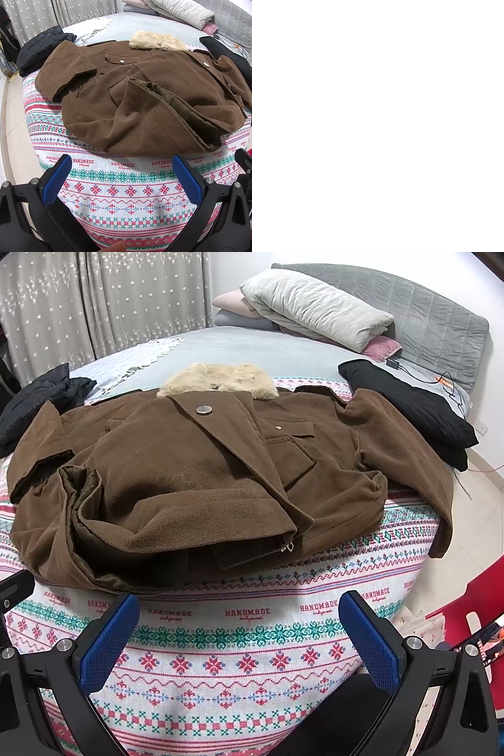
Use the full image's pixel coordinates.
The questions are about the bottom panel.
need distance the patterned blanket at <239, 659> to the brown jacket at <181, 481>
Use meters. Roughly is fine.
I get 0.15 m.

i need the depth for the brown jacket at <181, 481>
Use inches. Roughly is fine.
It's 7 in away.

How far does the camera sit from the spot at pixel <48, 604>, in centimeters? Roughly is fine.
Roughly 17 cm from the viewpoint.

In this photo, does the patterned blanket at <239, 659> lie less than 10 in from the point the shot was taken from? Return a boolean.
True

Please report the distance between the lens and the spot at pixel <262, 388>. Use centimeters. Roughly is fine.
Maybe 45 cm.

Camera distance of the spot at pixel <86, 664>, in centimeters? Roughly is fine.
Estimated at 5 cm.

